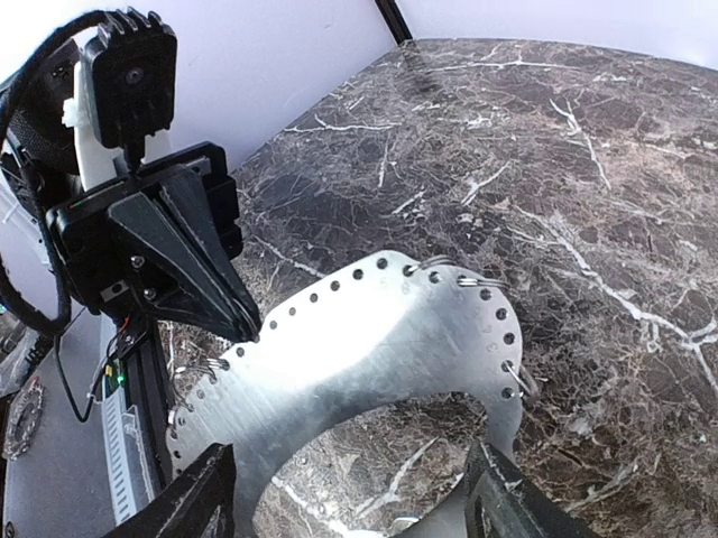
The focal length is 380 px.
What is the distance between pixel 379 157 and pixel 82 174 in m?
0.366

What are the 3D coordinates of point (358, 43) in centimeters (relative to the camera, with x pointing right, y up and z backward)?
(2.2, 49.9, -74.5)

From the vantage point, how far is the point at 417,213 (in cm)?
36.1

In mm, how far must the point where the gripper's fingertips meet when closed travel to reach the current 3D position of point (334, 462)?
169

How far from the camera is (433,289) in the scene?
0.432 feet

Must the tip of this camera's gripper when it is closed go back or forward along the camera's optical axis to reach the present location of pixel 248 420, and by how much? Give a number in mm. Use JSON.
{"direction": "forward", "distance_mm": 54}

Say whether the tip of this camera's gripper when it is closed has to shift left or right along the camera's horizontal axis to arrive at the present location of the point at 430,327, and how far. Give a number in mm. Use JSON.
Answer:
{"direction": "right", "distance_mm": 28}

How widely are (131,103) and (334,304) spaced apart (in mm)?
109

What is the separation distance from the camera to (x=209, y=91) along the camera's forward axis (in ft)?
2.101

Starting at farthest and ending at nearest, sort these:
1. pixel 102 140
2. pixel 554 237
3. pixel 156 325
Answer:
pixel 156 325 → pixel 554 237 → pixel 102 140

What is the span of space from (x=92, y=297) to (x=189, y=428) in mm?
81

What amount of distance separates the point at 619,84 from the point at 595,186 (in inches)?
7.44

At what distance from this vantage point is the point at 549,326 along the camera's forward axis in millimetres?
229

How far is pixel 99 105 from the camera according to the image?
11.0 cm

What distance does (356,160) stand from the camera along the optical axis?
48.2 centimetres

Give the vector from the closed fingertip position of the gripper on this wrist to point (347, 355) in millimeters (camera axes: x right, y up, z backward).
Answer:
(-1, 21, -45)

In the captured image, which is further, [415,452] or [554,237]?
[554,237]

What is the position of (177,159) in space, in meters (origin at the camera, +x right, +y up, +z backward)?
(-0.089, 0.058, -0.183)

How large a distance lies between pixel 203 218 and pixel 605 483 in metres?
0.243

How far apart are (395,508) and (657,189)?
1.017 feet

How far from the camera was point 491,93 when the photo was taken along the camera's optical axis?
0.438 meters

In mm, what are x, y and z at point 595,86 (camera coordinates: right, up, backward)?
(289, 215, -351)

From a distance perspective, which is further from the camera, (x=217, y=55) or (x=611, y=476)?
(x=217, y=55)

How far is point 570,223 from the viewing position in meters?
0.268

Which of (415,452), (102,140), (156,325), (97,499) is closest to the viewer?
(102,140)

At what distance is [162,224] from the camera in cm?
14.9

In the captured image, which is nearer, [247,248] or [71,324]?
[247,248]
